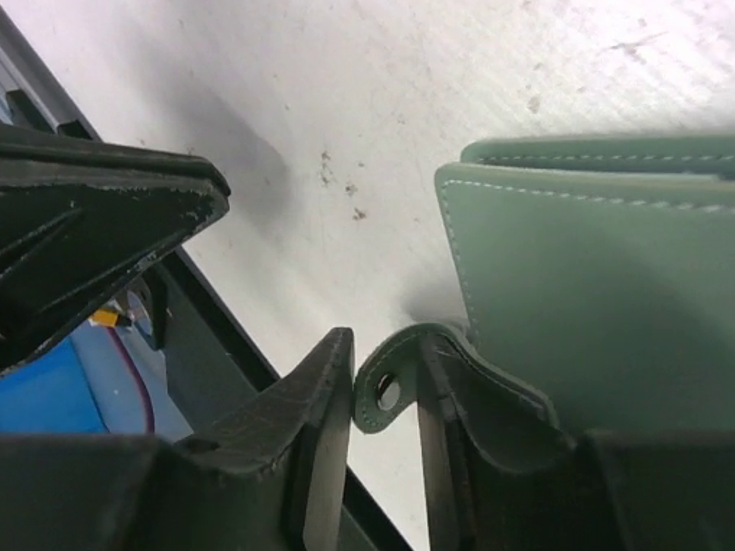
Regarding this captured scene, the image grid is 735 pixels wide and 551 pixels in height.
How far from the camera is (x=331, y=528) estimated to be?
10.7 centimetres

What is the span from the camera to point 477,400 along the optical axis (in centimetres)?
9.3

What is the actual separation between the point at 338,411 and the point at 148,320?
0.891ft

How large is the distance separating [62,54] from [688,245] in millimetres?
320

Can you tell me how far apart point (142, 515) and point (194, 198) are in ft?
0.443

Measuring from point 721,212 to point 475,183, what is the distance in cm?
4.4

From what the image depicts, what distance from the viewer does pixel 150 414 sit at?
472 millimetres

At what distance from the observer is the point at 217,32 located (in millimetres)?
176

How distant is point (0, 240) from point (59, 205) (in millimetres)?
18

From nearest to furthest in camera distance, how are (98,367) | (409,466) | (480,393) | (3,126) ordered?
(480,393)
(3,126)
(409,466)
(98,367)

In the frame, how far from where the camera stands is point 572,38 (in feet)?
0.303

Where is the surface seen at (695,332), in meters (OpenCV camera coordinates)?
(0.049, 0.009, 0.083)

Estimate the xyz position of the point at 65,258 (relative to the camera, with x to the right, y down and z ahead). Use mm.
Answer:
(-83, -5, 160)

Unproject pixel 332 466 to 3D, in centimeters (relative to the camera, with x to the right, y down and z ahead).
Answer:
(-0.6, 3.6, 10.6)

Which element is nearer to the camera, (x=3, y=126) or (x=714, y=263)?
(x=714, y=263)

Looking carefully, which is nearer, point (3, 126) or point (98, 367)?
point (3, 126)

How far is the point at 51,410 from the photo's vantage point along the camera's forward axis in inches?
25.87

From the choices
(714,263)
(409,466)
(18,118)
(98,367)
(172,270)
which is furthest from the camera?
(98,367)

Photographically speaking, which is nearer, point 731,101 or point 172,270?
point 731,101

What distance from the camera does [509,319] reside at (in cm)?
11.7

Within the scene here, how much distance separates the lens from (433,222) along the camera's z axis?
13.6cm

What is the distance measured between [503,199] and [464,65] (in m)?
0.030

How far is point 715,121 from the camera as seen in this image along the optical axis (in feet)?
0.265
